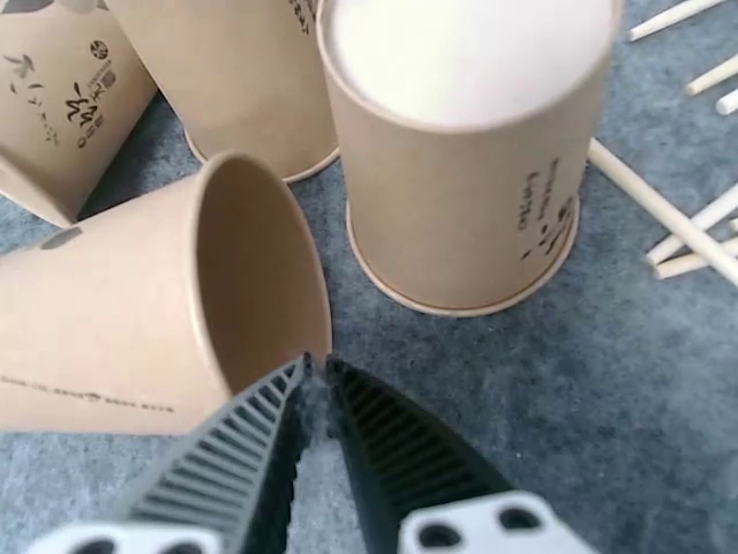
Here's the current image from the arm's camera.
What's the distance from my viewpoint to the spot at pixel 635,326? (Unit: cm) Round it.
around 14 cm
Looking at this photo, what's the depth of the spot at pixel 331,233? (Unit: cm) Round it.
around 16 cm
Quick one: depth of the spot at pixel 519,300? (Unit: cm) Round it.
around 15 cm
